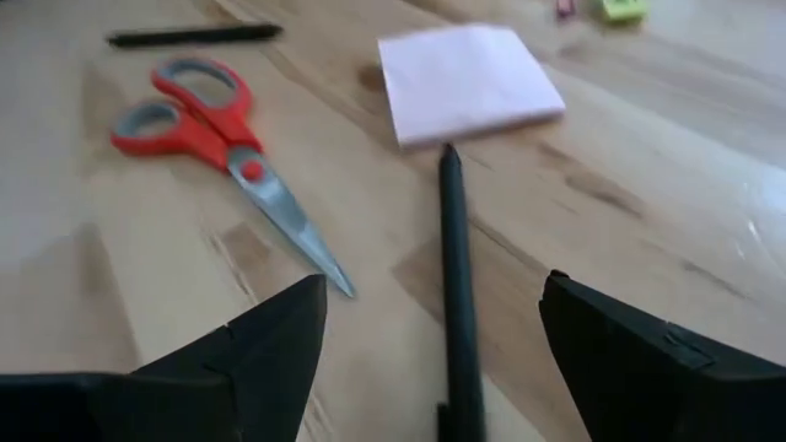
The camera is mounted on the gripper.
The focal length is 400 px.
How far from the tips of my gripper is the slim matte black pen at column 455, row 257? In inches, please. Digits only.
1.0
